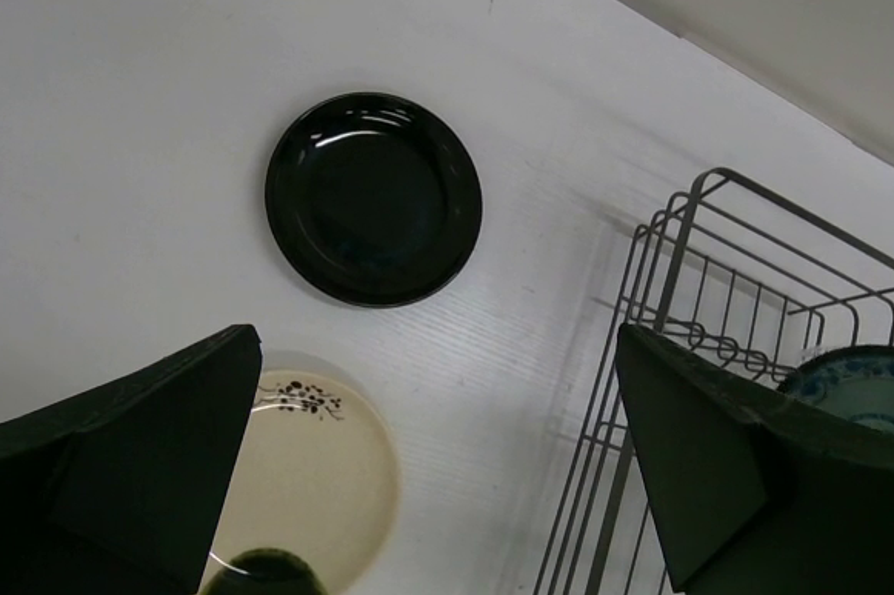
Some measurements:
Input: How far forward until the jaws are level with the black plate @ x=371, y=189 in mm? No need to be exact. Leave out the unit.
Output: 229
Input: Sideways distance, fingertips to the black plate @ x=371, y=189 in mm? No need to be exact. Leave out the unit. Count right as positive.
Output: -53
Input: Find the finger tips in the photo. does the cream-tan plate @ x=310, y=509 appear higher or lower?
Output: lower
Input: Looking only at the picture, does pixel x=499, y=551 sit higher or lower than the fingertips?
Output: lower
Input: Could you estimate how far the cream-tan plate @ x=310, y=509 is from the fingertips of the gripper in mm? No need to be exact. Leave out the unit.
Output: 287
